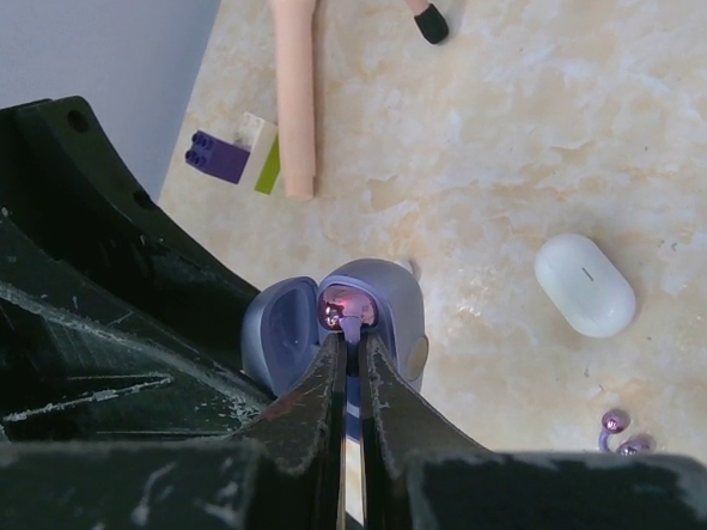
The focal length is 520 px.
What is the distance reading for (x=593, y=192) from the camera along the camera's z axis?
1.044 feet

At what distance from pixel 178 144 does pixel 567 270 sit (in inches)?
19.09

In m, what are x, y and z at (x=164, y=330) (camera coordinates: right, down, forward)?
(-0.052, 0.018, 0.145)

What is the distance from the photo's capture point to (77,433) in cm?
16.3

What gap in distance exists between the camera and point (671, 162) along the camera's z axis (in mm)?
293

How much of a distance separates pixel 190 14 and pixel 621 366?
62.2 centimetres

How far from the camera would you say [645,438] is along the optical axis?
0.281 m

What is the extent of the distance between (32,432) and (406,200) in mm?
304

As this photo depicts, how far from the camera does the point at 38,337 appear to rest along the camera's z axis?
5.95 inches

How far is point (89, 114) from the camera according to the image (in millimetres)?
176

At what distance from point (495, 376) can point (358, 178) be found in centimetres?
19.9

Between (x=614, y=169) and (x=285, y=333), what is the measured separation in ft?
0.840

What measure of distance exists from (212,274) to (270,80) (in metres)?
0.409

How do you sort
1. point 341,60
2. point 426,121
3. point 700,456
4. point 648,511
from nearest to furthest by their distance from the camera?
point 648,511, point 700,456, point 426,121, point 341,60

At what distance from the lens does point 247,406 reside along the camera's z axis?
14.6 cm

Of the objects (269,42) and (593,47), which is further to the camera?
(269,42)

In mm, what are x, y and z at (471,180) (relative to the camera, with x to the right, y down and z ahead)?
(86, -61, 373)

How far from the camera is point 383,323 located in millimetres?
145

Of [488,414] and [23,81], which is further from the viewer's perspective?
[23,81]

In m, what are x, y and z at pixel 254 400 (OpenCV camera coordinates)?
(-0.028, 0.038, 0.145)

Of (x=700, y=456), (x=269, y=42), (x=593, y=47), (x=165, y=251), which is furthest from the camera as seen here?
(x=269, y=42)

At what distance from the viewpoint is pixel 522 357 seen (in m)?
0.331

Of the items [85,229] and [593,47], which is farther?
[593,47]
